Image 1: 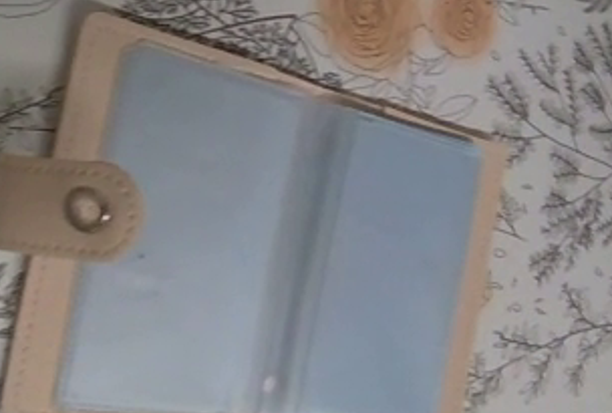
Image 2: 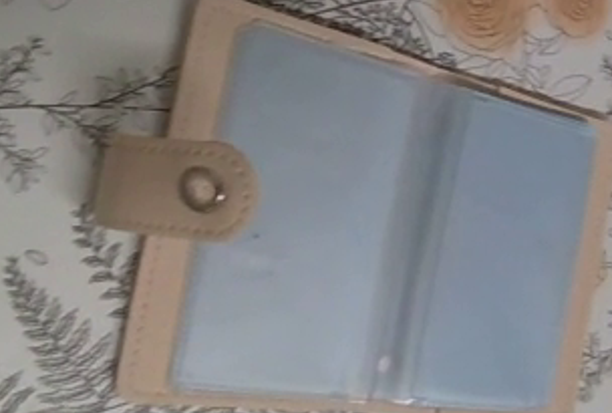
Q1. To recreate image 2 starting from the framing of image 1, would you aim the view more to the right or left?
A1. Left.

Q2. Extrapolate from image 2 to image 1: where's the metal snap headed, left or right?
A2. Left.

